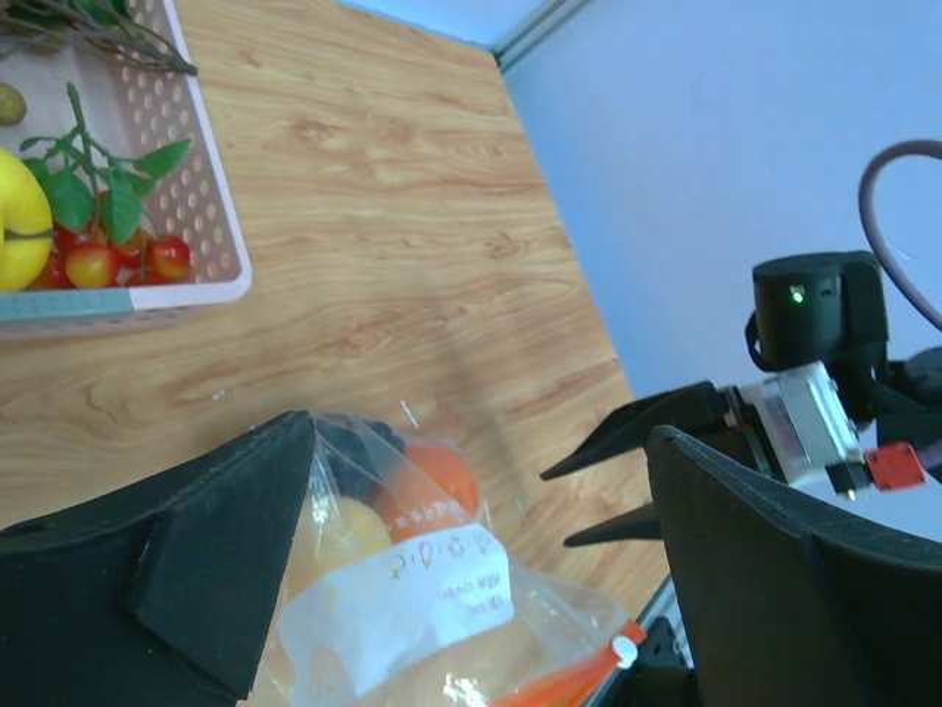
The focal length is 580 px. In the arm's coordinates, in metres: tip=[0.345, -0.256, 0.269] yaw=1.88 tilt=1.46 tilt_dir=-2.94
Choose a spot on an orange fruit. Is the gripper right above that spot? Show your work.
Orange fruit: at (430, 494)
Spot straight below the gripper: (151, 561)
Gap right in the picture ≈ 0.094 m
Gap up in the picture ≈ 0.034 m
Picture right, in the arm's axes = (cos(yaw), sin(yaw)) = (cos(1.88), sin(1.88)) = (-0.304, 0.953)
Picture up, in the arm's axes = (-sin(yaw), cos(yaw)) = (-0.953, -0.304)
Move = gap right · picture right + gap up · picture up = 0.094 · (-0.304, 0.953) + 0.034 · (-0.953, -0.304) = (-0.061, 0.079) m
Goal = tip + move = (0.345, -0.256) + (-0.061, 0.079) = (0.284, -0.177) m
Length of the move = √((-0.061)² + 0.079²) = 0.100 m
Lined up (within 0.02 m)? 0.100 ≥ 0.02, so no
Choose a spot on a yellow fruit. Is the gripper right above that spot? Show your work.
Yellow fruit: at (24, 205)
Spot straight below the gripper: (151, 561)
Gap right in the picture ≈ -0.118 m
Gap up in the picture ≈ 0.126 m
Picture right, in the arm's axes = (cos(yaw), sin(yaw)) = (cos(1.88), sin(1.88)) = (-0.304, 0.953)
Picture up, in the arm's axes = (-sin(yaw), cos(yaw)) = (-0.953, -0.304)
Move = gap right · picture right + gap up · picture up = -0.118 · (-0.304, 0.953) + 0.126 · (-0.953, -0.304) = (-0.084, -0.151) m
Goal = tip + move = (0.345, -0.256) + (-0.084, -0.151) = (0.261, -0.407) m
Length of the move = √((-0.084)² + (-0.151)²) = 0.173 m
Lined up (within 0.02 m)? 0.173 ≥ 0.02, so no
